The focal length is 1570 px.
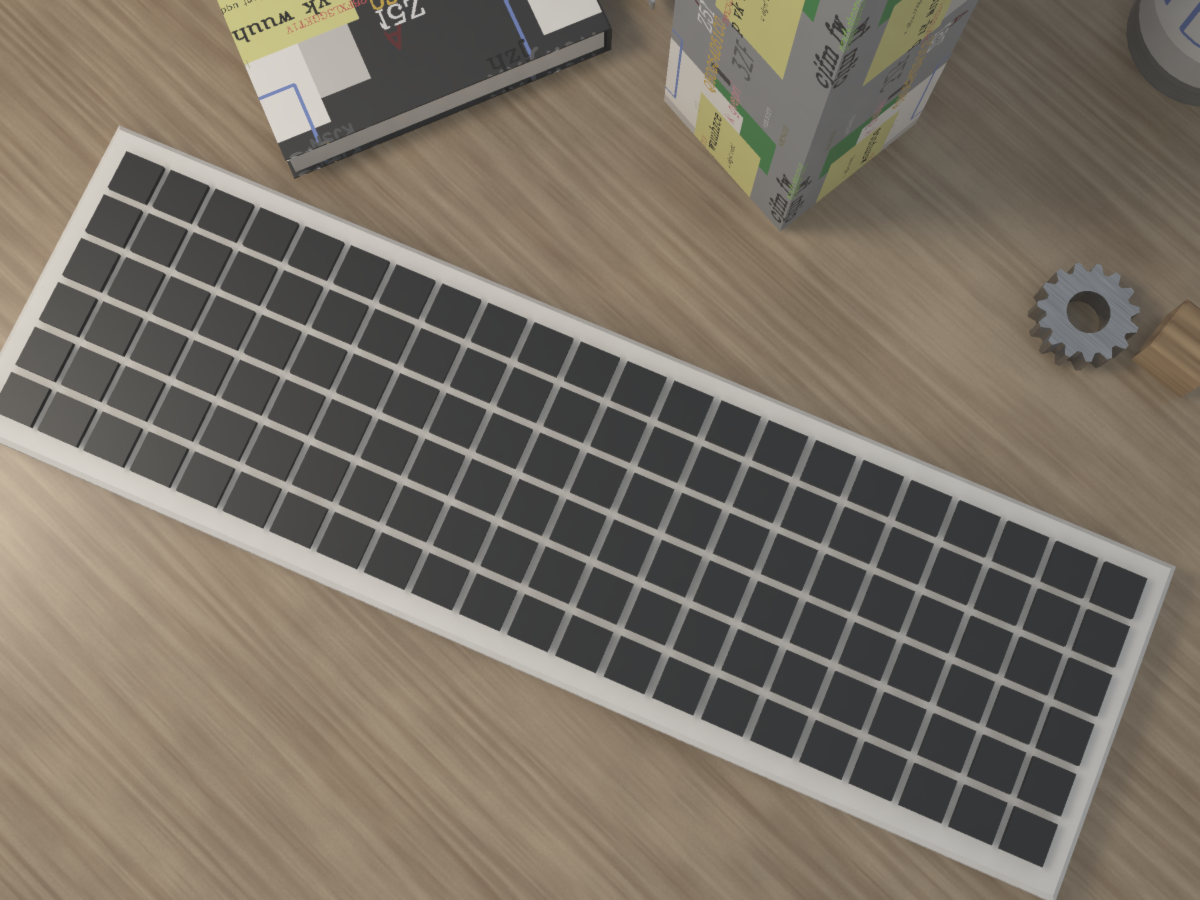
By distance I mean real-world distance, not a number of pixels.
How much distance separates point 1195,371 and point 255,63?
0.374 m

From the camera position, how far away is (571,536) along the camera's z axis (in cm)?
57.3

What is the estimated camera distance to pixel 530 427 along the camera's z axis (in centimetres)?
58.4

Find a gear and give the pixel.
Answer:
[1096, 297]

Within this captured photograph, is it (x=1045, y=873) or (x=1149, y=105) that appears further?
(x=1149, y=105)

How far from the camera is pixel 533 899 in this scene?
0.565 metres

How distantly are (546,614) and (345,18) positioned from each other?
9.63 inches

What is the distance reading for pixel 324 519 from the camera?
577mm

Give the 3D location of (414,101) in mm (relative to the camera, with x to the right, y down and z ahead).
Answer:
(-71, -134, 603)

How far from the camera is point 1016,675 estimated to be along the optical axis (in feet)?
1.852

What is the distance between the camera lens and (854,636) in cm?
56.7

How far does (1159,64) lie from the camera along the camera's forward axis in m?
0.613

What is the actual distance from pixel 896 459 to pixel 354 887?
252 mm

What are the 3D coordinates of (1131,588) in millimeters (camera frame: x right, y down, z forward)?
(193, 50, 571)

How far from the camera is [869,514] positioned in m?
0.579

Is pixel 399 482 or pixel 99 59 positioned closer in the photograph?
pixel 399 482

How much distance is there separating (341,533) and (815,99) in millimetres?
228
